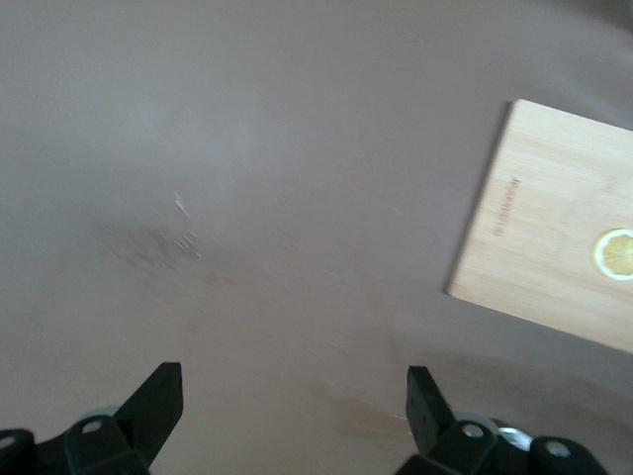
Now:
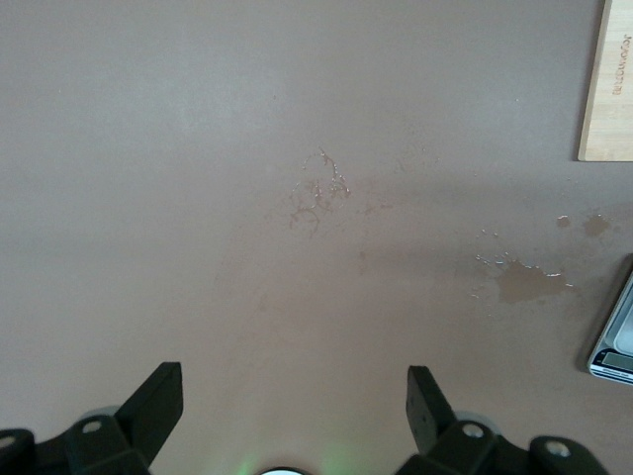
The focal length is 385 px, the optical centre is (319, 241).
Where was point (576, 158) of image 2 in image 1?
[445, 291]
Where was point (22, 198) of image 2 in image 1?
out of view
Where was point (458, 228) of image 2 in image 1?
[304, 329]
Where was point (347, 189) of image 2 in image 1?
[194, 249]
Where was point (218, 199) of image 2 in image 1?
[56, 217]
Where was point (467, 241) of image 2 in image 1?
[310, 348]
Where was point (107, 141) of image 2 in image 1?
out of view
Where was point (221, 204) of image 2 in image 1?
[58, 223]
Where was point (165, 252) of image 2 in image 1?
out of view
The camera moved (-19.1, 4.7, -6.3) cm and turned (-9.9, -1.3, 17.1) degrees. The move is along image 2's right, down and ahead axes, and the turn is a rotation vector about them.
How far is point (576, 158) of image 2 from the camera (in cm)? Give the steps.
Same point in image 1: (445, 291)
Lens distortion: small
Corrected for the turn = (445, 291) rotated by (9.9, 1.3, -17.1) degrees = (454, 184)
Shift in x = 454 - 576 = -122 px
Pixels from centre = 454 - 319 = 135 px
Depth = (focal length * move right - pixels from centre * move ahead) / shift = (385 * (-19.1) - 135 * (-6.3)) / (-122) = (-7353.5 - (-850.5)) / (-122) = -6503 / (-122) = 53.3 cm
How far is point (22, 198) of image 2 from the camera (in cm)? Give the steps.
Same point in image 1: out of view, so can't triangulate
Depth ≈ 57.6 cm
